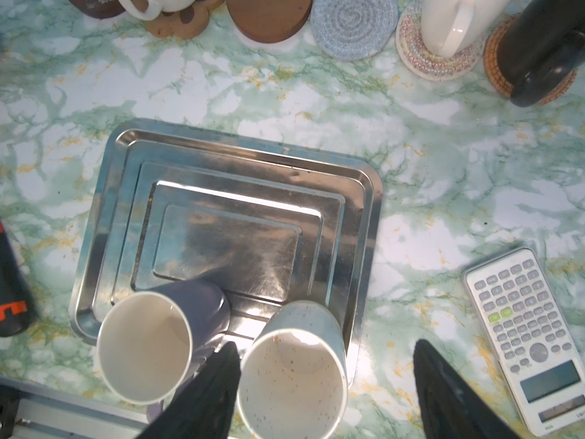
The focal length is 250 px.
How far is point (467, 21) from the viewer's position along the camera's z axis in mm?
191

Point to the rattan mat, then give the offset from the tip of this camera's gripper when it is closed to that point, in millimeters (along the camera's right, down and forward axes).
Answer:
[496, 72], offset (235, -215, 172)

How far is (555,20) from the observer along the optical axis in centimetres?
18.9

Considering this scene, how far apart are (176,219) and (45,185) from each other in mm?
188

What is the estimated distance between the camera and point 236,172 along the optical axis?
0.316 m

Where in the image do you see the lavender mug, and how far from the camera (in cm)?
(202, 308), 25.3 cm

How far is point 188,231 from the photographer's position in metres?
0.321

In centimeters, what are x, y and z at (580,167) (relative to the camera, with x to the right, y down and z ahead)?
(34.2, -5.7, 25.3)

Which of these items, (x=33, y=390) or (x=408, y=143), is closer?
(x=408, y=143)

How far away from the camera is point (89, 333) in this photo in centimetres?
32.4

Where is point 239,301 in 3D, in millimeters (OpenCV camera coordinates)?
(-61, 92, 304)

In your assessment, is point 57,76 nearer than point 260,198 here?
No

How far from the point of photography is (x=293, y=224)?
0.300 meters

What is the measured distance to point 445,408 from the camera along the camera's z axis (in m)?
0.069

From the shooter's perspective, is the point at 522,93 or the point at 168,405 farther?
the point at 522,93

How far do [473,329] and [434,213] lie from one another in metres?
0.130

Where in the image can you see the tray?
(244, 227)

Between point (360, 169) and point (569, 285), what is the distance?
269 millimetres

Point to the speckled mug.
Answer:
(293, 384)

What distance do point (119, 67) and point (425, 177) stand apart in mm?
427

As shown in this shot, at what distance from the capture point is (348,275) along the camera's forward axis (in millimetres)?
284
